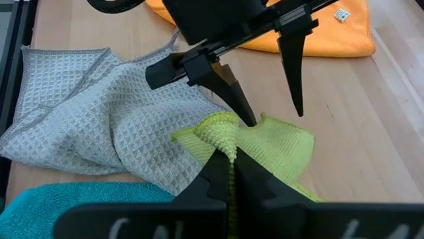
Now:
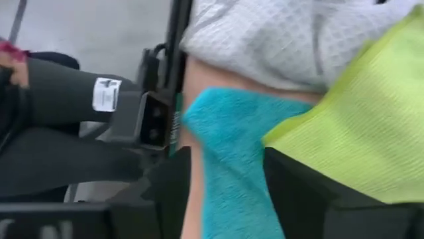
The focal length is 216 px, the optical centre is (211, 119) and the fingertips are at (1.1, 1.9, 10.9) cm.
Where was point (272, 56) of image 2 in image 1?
[83, 153]
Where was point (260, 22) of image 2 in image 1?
[66, 130]
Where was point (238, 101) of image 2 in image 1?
[59, 194]
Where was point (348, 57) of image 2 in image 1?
[133, 147]
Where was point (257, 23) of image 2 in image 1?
[64, 131]
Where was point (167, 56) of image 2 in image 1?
out of view
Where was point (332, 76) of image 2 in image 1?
[126, 162]
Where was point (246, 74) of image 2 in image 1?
[64, 170]
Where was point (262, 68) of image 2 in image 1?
[79, 162]
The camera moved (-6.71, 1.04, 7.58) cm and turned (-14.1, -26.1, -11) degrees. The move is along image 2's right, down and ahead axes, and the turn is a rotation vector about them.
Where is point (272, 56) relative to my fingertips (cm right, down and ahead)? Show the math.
Match in image 1: (83, 153)
Lens distortion: small
Without the rotation = (83, 153) rotated by (14.1, 26.1, 11) degrees = (195, 85)
Shift in x = 195 − 272 = -77 px
Pixels from centre = 195 − 211 = -16 px
Depth = (focal length × move right − pixels from centre × move ahead) ÷ shift = (216 × (-6.71) − (-16) × 7.58) ÷ (-77) = (-1449.36 − (-121.28)) ÷ (-77) = -1328.08 ÷ (-77) = 17.2 cm
Right of the camera = (x − centre x) × depth ÷ focal length = (272 − 211) × 17.2 ÷ 216 = 4.9 cm
Down from the camera = (y − centre y) × depth ÷ focal length = (56 − 119) × 17.2 ÷ 216 = -5.0 cm
From the fingertips = (right, down, depth) − fingertips = (4.9, -5.0, 17.2) − (1.1, 1.9, 10.9) = (3.8, -6.9, 6.3) cm
Between the fingers? no
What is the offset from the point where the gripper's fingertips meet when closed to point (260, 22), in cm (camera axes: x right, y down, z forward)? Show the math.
Match in image 1: (66, 130)
Lens distortion: small
Without the rotation = (66, 130) rotated by (14.1, 26.1, 11) degrees = (185, 63)
Shift in x = 185 − 260 = -75 px
Pixels from centre = 185 − 211 = -26 px
Depth = (focal length × move right − pixels from centre × move ahead) ÷ shift = (216 × (-6.71) − (-26) × 7.58) ÷ (-75) = (-1449.36 − (-197.08)) ÷ (-75) = -1252.28 ÷ (-75) = 16.7 cm
Right of the camera = (x − centre x) × depth ÷ focal length = (260 − 211) × 16.7 ÷ 216 = 3.8 cm
Down from the camera = (y − centre y) × depth ÷ focal length = (22 − 119) × 16.7 ÷ 216 = -7.5 cm
From the fingertips = (right, down, depth) − fingertips = (3.8, -7.5, 16.7) − (1.1, 1.9, 10.9) = (2.7, -9.4, 5.8) cm
Between the fingers? no
